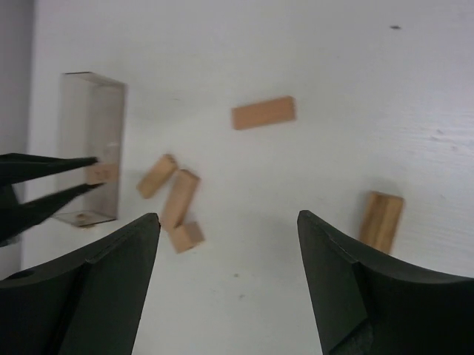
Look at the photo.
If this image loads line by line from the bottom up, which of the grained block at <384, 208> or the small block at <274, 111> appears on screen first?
The grained block.
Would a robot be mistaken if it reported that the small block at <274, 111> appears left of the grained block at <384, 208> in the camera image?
No.
